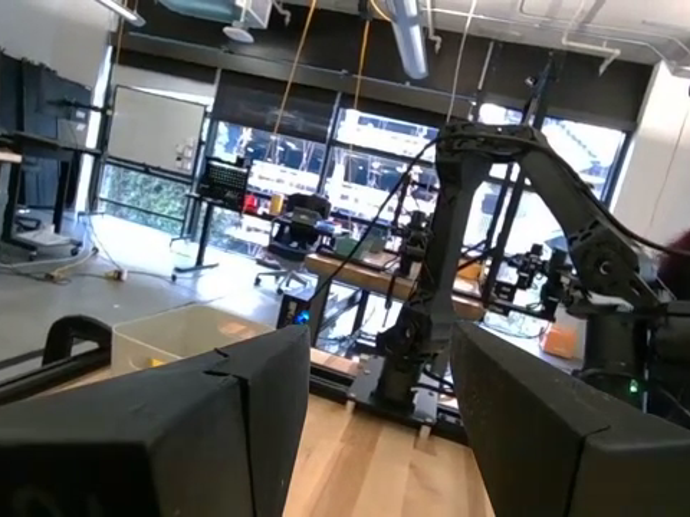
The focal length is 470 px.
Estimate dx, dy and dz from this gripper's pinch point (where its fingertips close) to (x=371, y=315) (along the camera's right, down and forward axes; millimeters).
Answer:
(173, 373, 3110)

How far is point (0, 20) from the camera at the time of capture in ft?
12.279

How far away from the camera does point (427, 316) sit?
0.616 meters

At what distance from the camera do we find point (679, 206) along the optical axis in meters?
3.714

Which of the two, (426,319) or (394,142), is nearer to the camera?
(426,319)

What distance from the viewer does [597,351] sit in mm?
456

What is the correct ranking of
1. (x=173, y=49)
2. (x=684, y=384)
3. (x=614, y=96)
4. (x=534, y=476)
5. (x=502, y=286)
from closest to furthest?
1. (x=534, y=476)
2. (x=684, y=384)
3. (x=502, y=286)
4. (x=614, y=96)
5. (x=173, y=49)

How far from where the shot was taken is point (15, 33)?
12.663 feet

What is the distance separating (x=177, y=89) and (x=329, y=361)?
461.7cm

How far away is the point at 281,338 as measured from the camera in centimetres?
9.3

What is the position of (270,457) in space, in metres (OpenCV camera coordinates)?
(-0.011, 0.030, 0.070)

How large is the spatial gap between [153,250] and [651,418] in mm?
4843

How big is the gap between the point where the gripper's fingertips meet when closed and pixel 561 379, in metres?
0.044

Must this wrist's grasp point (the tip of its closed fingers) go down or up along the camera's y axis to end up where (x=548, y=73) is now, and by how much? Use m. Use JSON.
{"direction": "up", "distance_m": 0.806}

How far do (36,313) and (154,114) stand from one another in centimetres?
263.4

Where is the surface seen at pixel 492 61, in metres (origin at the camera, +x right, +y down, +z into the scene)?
(1.291, -1.734, 4.107)

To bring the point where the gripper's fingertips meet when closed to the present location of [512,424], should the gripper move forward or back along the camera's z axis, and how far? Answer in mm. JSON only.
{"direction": "back", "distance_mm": 36}

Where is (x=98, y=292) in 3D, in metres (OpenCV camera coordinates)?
(-1.737, 0.239, 3.227)

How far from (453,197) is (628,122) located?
4.166 m

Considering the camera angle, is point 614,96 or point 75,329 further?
point 614,96

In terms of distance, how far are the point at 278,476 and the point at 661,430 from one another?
5.5 centimetres

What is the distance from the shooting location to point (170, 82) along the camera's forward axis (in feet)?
15.351

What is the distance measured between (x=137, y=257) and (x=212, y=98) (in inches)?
67.85

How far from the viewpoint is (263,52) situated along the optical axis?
446.1 centimetres

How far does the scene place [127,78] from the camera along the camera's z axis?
4.763m

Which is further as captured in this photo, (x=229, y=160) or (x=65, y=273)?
(x=229, y=160)

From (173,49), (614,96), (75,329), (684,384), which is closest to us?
(684,384)
